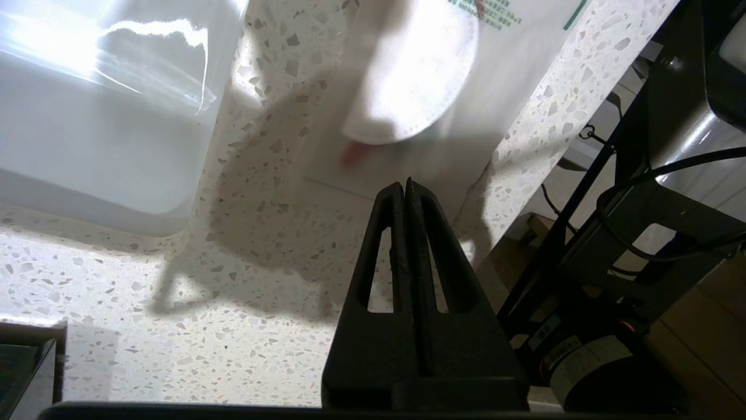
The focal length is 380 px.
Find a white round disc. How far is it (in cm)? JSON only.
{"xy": [417, 75], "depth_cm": 12.6}
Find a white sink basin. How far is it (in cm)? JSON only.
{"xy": [87, 145], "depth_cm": 15.4}
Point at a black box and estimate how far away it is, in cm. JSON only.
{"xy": [23, 373], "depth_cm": 14.4}
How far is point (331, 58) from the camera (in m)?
0.122
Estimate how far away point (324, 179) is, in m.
0.144
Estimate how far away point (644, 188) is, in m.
0.265
